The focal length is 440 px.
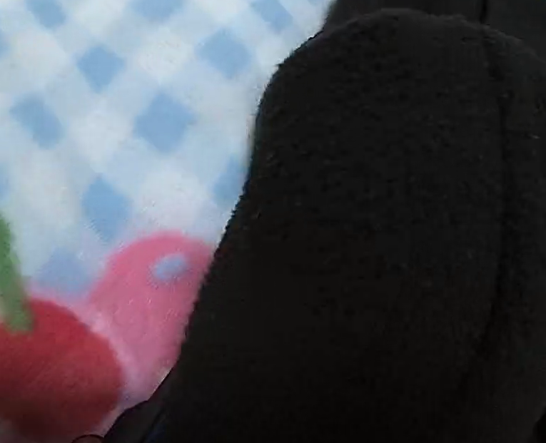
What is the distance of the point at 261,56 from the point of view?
0.502 feet

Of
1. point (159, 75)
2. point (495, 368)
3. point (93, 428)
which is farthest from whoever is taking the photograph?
point (159, 75)

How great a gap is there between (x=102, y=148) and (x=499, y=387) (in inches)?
4.30

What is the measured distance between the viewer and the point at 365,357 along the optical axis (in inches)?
2.72

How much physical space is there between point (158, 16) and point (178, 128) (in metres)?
0.05

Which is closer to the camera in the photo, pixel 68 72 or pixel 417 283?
pixel 417 283

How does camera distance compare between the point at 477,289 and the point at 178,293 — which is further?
the point at 178,293

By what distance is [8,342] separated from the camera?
0.279 feet

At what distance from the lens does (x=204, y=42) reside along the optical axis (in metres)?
0.14

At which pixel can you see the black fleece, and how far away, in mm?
(387, 262), 72 mm

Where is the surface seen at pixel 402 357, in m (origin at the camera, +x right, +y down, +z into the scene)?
(0.021, 0.022, 0.068)

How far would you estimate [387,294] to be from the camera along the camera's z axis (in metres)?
0.07

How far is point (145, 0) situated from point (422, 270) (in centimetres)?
13.4

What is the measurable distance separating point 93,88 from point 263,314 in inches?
3.40

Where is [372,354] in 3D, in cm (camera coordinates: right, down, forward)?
(1.6, 2.2, 6.9)

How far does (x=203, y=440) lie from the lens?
0.238 ft

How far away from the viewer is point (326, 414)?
0.07m

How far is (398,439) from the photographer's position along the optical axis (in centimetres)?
6.6
